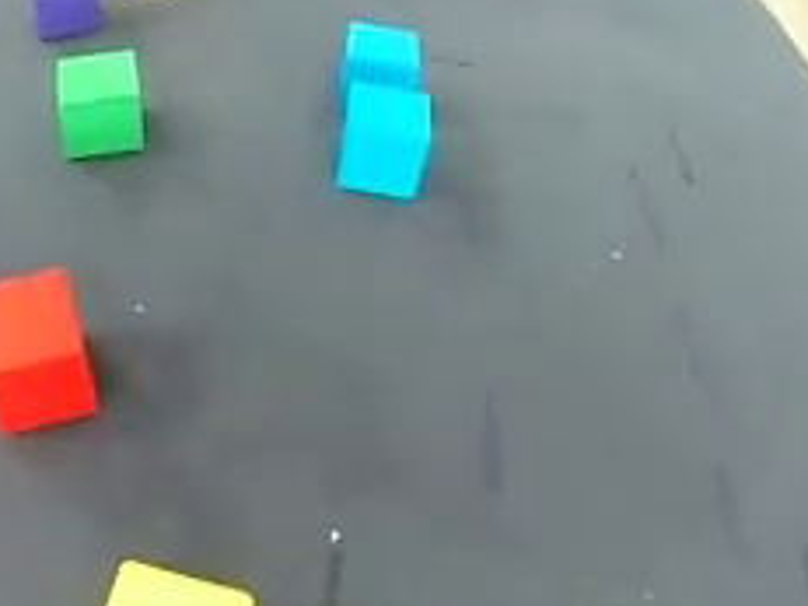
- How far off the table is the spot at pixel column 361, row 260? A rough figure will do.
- 0.00 m
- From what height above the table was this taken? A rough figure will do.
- 0.18 m
